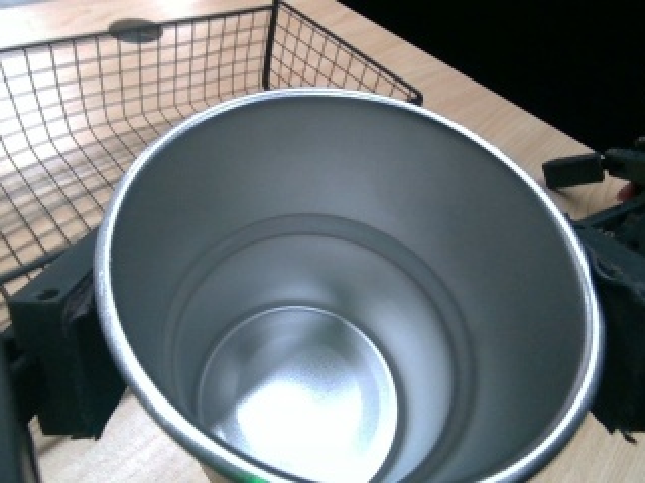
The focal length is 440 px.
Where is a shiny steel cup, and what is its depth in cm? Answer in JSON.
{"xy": [349, 316], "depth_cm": 11.8}
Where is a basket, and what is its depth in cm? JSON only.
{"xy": [9, 188], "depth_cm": 26.9}
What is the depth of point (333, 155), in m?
0.095
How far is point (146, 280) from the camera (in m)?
0.075
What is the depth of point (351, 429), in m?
0.106
